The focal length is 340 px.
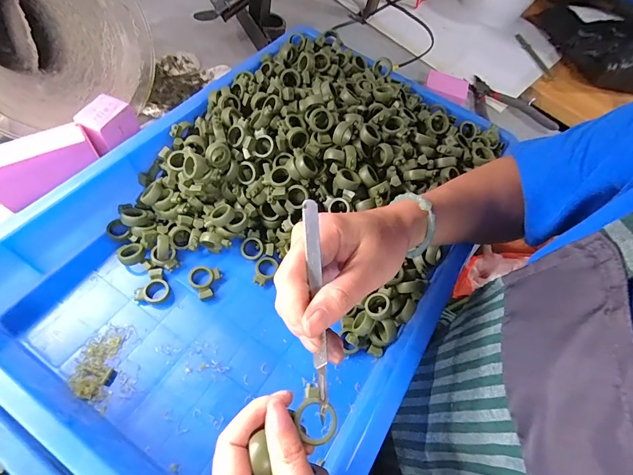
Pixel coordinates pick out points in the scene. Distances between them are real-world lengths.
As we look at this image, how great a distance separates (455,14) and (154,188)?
0.771 m

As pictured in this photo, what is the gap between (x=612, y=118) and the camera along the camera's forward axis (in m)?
0.261

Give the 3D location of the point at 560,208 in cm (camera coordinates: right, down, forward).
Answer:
(19.7, -2.3, 27.7)

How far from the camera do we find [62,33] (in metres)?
0.475

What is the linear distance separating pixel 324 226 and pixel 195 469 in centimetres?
24.7

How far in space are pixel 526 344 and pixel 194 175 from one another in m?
0.333

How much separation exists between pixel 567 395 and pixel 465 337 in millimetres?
96

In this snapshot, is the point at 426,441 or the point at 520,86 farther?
the point at 520,86

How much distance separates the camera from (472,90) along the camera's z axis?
0.647 metres

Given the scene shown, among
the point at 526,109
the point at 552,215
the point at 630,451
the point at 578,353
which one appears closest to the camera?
the point at 630,451

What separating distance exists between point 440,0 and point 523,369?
2.849 ft

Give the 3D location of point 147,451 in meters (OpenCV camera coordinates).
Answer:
(-0.146, 0.185, 0.298)

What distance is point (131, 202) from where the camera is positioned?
0.401m

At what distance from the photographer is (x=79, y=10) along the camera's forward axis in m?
0.436

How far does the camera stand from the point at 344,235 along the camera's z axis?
0.733 ft

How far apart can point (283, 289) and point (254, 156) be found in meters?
0.231

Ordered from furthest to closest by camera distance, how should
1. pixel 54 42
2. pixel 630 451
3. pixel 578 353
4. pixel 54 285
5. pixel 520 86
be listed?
pixel 520 86 > pixel 54 42 > pixel 54 285 > pixel 578 353 > pixel 630 451

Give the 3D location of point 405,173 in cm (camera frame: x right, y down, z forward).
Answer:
(10.1, -7.3, 39.2)

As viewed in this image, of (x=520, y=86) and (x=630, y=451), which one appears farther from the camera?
(x=520, y=86)

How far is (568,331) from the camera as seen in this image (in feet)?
0.631

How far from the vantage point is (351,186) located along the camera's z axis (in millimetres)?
367

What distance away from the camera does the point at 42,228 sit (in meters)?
0.329

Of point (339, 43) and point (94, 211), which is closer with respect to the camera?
point (94, 211)
